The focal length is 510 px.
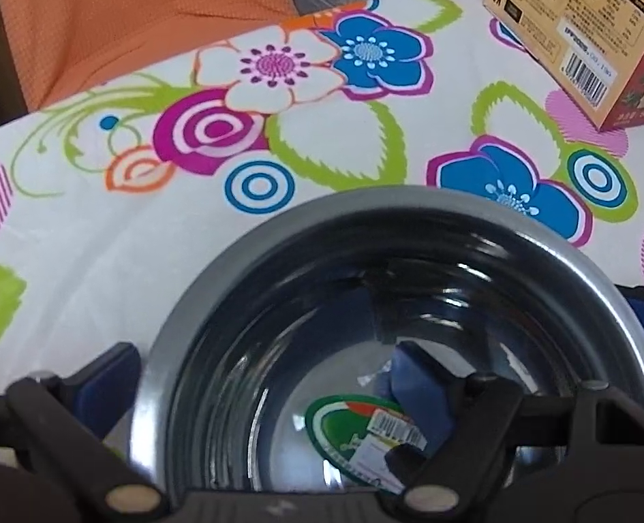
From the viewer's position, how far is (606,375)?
5.23 inches

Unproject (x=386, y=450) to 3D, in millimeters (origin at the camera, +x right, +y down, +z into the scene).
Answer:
(20, 58, 148)

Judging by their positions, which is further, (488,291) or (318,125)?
(318,125)

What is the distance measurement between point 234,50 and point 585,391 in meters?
0.227

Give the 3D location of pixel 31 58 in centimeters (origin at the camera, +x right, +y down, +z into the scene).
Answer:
(-34.7, -24.1, 50.3)

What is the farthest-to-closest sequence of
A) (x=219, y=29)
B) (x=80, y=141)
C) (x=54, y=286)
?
(x=219, y=29)
(x=80, y=141)
(x=54, y=286)

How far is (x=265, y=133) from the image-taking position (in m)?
0.216

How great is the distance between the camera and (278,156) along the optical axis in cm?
21.0

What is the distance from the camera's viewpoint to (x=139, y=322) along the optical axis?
165 mm

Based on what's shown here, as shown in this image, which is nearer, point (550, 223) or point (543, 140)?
point (550, 223)

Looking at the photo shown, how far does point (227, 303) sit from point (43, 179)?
0.124 metres

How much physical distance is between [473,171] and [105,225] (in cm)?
15.8

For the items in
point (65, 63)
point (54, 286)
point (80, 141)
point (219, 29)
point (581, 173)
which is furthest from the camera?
point (219, 29)

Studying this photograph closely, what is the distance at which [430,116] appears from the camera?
0.235 metres

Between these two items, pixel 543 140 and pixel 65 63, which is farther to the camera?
pixel 65 63

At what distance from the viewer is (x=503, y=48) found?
278 millimetres

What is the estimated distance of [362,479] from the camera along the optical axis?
0.473ft

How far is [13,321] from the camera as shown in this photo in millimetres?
157

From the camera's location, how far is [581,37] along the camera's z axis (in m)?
0.234

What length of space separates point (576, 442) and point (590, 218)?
0.568ft

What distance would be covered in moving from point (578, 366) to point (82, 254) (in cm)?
17.5

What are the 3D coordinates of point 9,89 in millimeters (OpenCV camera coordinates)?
(-538, -292, 720)
